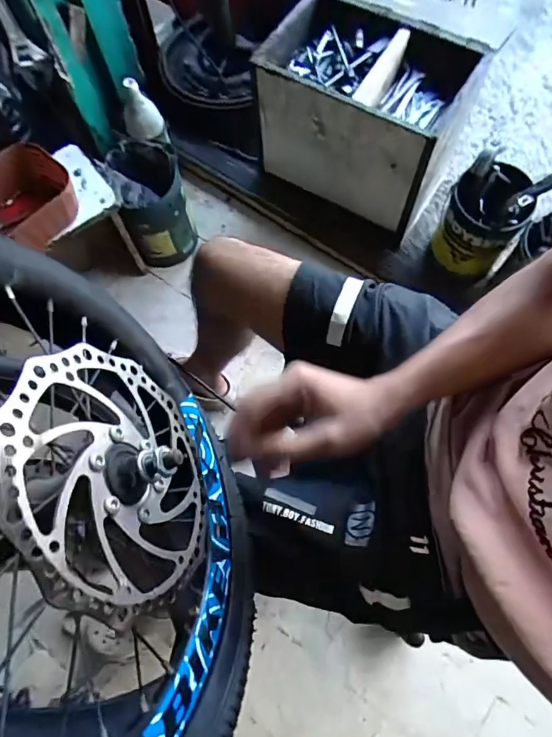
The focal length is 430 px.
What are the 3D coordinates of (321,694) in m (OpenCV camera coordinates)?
(0.086, 0.615, 0.752)

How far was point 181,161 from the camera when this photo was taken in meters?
1.19

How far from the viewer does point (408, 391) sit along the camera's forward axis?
13.56 inches

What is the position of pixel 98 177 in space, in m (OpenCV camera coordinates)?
(-0.361, -0.384, 0.916)

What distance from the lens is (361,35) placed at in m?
0.94

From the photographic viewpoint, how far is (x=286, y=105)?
0.94m

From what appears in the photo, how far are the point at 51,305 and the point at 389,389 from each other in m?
0.25

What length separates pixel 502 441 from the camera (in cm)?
32.6

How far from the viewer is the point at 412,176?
2.849ft

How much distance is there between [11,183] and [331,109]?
648 millimetres

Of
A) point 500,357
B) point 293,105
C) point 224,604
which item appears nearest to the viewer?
point 224,604

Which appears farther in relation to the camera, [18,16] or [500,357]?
[18,16]

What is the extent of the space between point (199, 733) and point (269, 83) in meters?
1.04

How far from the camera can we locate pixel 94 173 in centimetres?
91.3

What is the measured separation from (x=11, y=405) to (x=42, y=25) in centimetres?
92.6

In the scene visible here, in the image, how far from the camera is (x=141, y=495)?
0.799 feet

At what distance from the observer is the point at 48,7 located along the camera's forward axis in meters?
0.82

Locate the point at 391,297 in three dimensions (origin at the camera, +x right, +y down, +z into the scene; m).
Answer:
(0.135, -0.081, 0.507)

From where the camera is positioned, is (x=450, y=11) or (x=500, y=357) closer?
(x=500, y=357)

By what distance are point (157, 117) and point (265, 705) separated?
130.2cm

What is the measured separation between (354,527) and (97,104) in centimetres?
109.6

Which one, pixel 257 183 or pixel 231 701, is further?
pixel 257 183

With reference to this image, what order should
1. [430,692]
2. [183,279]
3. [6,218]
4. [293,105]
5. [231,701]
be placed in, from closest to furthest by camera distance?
[231,701]
[430,692]
[6,218]
[293,105]
[183,279]
